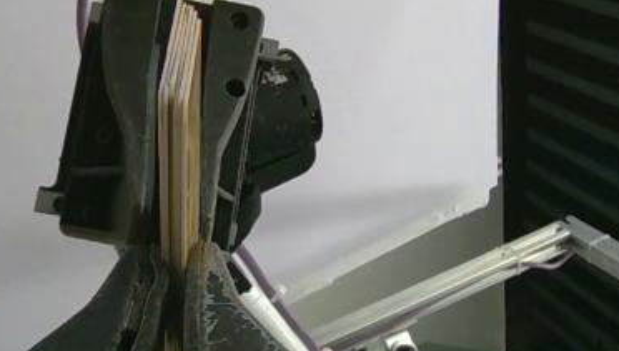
which is deeper pixel [72, 147] or pixel [225, 316]
Tell me briefly.
Answer:
Pixel [72, 147] is more distant.
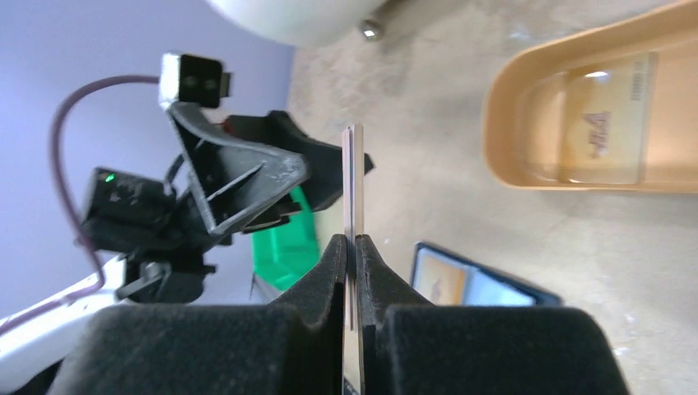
which is deeper pixel [588, 50] or pixel [439, 98]
Tell me briefly.
Answer:
Pixel [439, 98] is more distant.
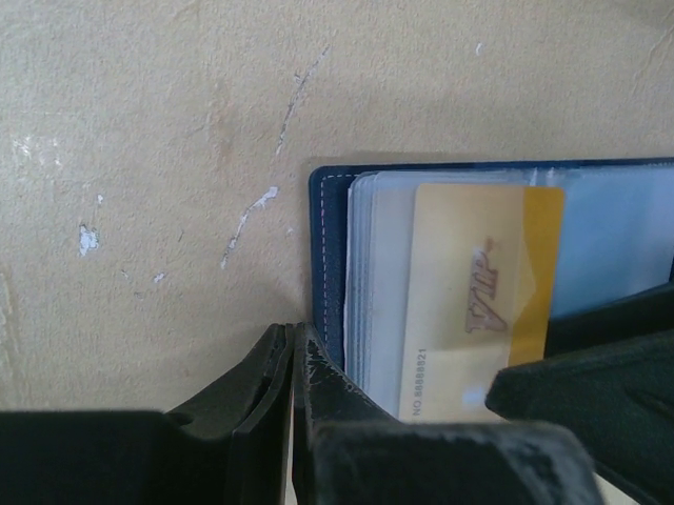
which is deeper pixel [484, 27] or pixel [228, 53]
Tell me briefly.
Answer:
Pixel [484, 27] is more distant.
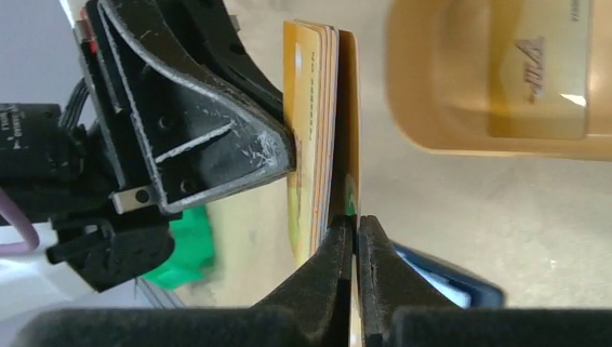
which is deeper pixel [380, 185] or pixel [453, 143]
Tell me briefly.
Answer:
Pixel [380, 185] is more distant.
